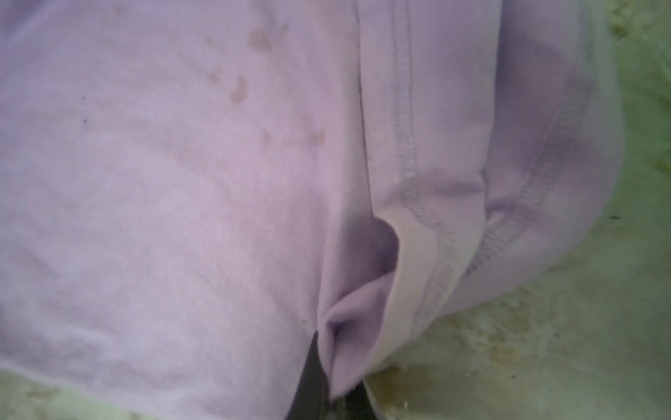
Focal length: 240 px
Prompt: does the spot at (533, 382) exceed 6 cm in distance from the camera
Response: yes

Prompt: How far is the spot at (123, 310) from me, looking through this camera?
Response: 10.1 cm

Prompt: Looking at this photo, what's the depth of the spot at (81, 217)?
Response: 10.4 cm

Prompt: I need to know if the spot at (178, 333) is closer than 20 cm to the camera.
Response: yes

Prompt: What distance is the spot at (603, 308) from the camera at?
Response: 8.8 cm

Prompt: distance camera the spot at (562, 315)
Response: 9.0 cm

